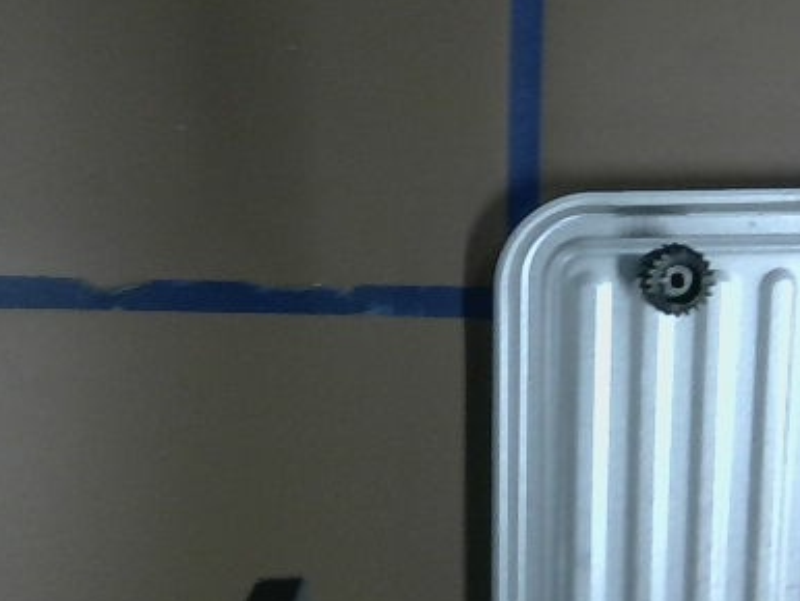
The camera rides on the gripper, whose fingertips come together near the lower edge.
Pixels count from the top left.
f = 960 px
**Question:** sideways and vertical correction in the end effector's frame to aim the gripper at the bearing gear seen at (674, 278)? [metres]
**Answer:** It's 0.032m to the right and 0.036m up.

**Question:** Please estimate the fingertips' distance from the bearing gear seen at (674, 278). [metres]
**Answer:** About 0.143m.

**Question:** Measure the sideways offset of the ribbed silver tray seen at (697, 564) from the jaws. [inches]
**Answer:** My estimate is 1.7in to the right.

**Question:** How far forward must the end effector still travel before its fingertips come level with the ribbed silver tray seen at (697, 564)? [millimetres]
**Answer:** 149mm more.

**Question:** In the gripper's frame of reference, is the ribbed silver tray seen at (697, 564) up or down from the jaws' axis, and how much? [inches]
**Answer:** Move the gripper 2.4in down.

